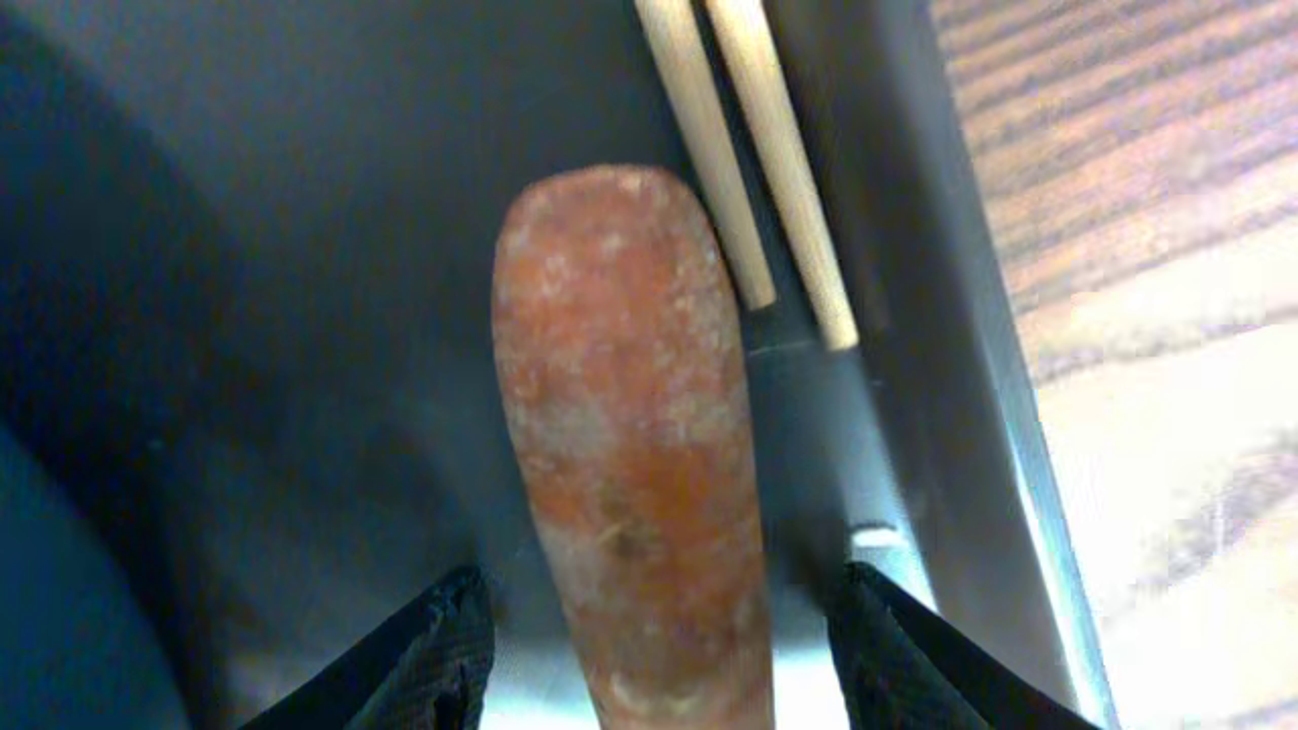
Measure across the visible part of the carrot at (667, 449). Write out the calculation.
Physical span: about 2.5 cm
Opposite edges: (520, 468), (752, 439)
Span in pixels = sqrt((752 - 520)^2 + (468 - 439)^2) = 234 px
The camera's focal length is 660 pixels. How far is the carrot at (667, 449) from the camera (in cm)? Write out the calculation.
Depth = focal length * physical span / span in pixels = 660 * 2.5 / 234 = 7.1 cm
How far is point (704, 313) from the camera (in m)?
0.065
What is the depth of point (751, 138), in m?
0.083
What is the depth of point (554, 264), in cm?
6.3
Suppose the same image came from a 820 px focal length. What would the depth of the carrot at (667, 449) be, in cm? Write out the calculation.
Depth = focal length * physical span / span in pixels = 820 * 2.5 / 234 = 8.8 cm
